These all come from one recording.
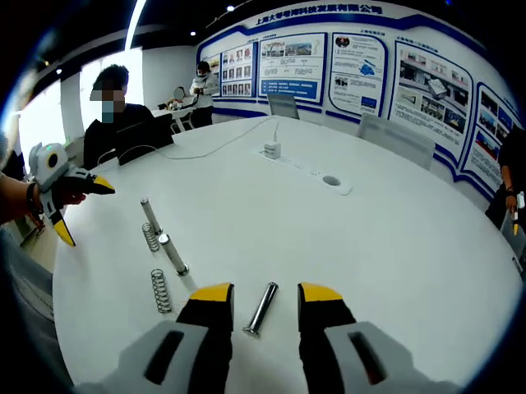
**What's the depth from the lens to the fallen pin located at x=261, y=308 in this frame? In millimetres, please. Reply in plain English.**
Somewhere near 137 mm.

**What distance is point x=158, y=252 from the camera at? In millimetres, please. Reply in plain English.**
Its depth is about 189 mm.

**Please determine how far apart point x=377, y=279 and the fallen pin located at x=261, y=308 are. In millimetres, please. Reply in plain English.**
Around 146 mm, point to point.

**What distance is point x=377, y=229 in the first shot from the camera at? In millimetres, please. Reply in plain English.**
It's about 239 mm away.

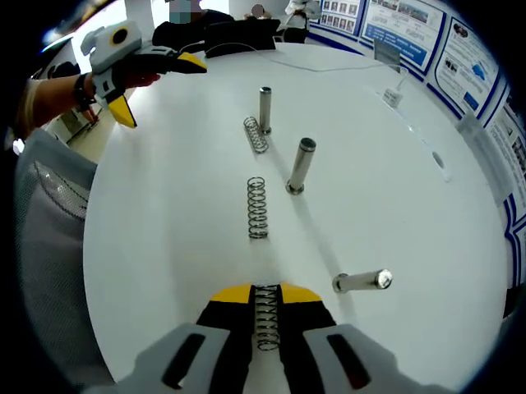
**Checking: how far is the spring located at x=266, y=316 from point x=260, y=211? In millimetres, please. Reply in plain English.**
87 mm or so.

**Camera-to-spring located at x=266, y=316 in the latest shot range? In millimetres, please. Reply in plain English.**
Estimated at 109 mm.

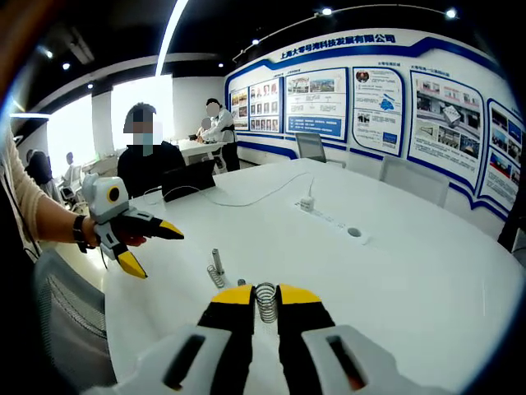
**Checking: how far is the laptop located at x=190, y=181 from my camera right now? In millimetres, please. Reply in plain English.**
The laptop located at x=190, y=181 sits about 636 mm away.

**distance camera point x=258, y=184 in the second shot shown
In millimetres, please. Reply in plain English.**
Approximately 160 mm.

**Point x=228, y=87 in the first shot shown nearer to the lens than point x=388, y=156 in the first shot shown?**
no

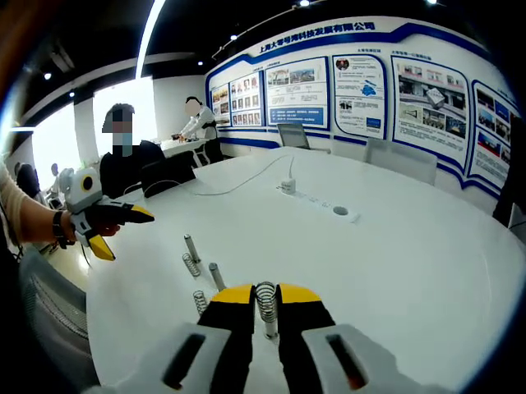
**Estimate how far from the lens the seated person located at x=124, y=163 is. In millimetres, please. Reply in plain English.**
About 617 mm from the camera.

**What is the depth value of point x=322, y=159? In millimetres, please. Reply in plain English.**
Its depth is about 855 mm.

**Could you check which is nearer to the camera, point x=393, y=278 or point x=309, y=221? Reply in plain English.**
Point x=393, y=278 is nearer.

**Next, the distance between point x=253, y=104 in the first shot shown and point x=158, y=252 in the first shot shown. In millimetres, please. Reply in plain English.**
The distance is about 3101 mm.

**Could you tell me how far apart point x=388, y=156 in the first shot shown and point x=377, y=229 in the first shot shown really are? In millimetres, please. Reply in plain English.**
~521 mm

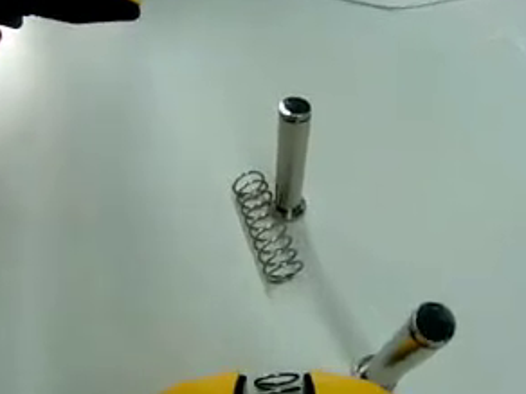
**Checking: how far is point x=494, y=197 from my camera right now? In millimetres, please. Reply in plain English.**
Maybe 176 mm.

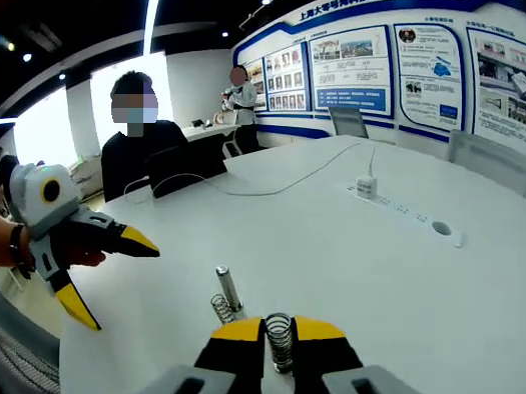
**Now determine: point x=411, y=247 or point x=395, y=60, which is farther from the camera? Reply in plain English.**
Farther: point x=395, y=60

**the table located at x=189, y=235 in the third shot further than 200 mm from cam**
yes

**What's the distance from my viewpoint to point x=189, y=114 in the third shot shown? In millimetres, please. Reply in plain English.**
Close to 3799 mm.

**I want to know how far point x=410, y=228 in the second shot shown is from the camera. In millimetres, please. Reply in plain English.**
Maybe 143 mm.

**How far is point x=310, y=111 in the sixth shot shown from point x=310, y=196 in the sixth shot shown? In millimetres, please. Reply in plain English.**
Around 2746 mm, point to point.

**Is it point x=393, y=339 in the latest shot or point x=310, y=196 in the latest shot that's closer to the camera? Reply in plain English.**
Point x=393, y=339 in the latest shot is nearer the lens.

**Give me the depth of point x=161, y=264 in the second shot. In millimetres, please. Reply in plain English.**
122 mm.

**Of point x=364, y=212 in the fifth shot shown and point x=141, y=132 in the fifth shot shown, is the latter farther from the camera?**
yes

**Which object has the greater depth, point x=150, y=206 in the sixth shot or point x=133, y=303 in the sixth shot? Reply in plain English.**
That would be point x=150, y=206 in the sixth shot.

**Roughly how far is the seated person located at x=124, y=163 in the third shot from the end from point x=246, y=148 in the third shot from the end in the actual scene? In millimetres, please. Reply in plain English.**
Roughly 3102 mm.

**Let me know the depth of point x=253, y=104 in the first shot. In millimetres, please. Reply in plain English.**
Point x=253, y=104 in the first shot sits about 2705 mm away.

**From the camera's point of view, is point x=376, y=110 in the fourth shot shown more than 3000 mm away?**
no

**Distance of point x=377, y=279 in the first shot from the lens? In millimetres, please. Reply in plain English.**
Around 168 mm.

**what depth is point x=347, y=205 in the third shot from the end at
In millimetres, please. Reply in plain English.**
430 mm from the camera.

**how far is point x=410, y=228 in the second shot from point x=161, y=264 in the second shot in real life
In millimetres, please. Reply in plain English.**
About 252 mm apart.

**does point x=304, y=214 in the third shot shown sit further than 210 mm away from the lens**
yes

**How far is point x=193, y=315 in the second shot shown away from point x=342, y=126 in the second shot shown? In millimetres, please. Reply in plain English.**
274 mm

